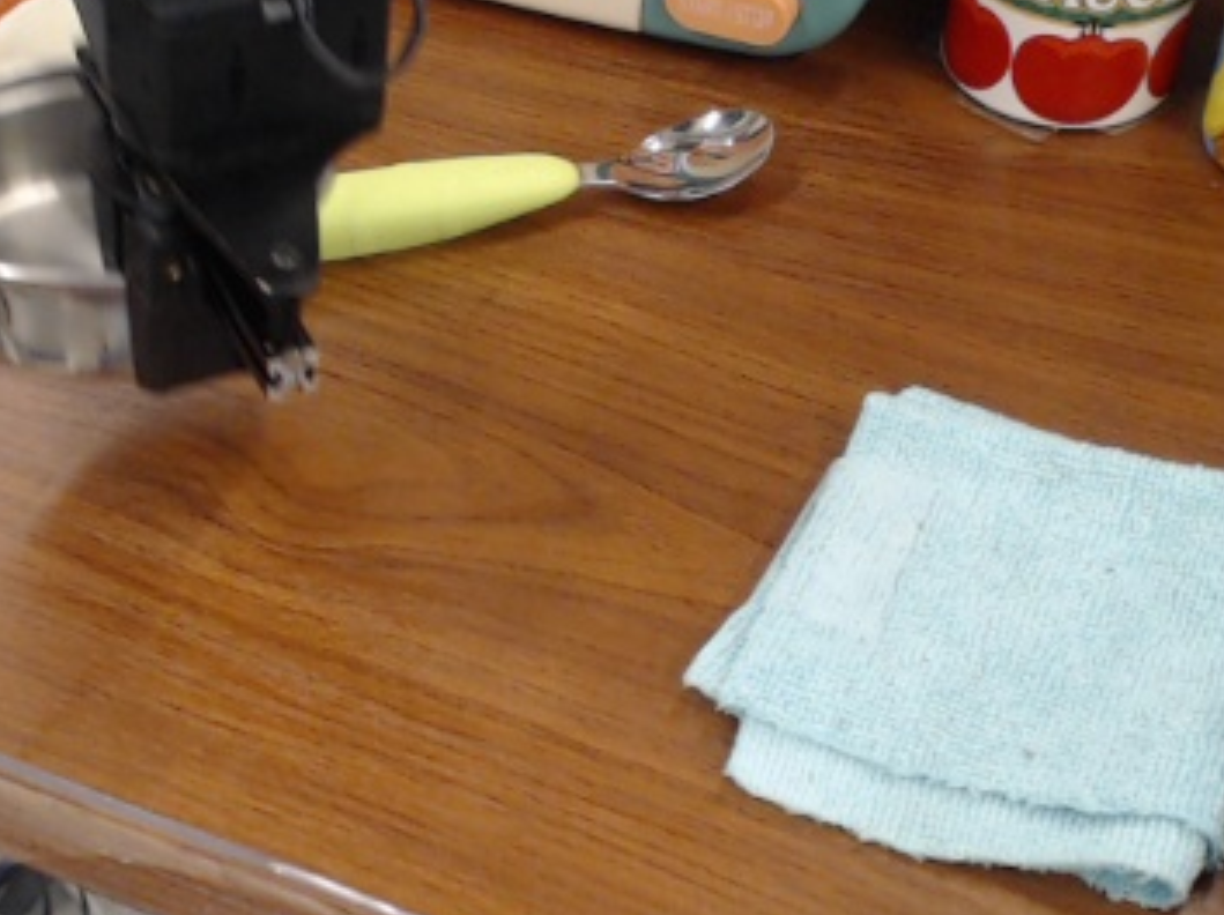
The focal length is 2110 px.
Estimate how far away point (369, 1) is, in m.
0.384
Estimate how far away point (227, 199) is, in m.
0.385
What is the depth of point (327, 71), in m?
0.392
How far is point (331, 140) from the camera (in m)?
0.400
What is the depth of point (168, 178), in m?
0.388
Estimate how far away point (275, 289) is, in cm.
37.3
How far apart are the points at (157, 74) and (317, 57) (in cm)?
3.1
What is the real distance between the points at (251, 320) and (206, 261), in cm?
1.9
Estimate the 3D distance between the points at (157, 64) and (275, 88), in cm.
2.5
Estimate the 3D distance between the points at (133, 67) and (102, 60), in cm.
2.6
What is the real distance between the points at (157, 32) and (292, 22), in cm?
2.5
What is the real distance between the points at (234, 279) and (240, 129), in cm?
2.8
